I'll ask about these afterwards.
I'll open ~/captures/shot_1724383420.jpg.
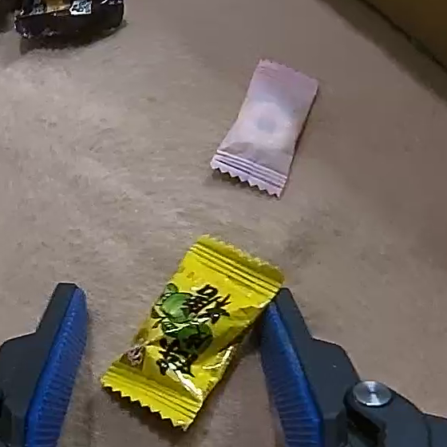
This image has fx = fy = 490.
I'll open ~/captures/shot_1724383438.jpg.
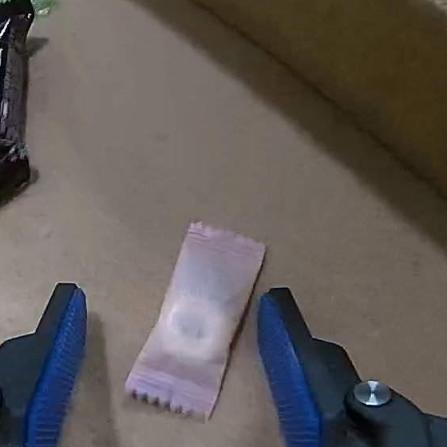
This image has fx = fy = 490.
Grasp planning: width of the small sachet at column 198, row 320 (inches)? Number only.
0.8

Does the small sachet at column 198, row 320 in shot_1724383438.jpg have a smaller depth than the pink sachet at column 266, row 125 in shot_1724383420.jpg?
Yes

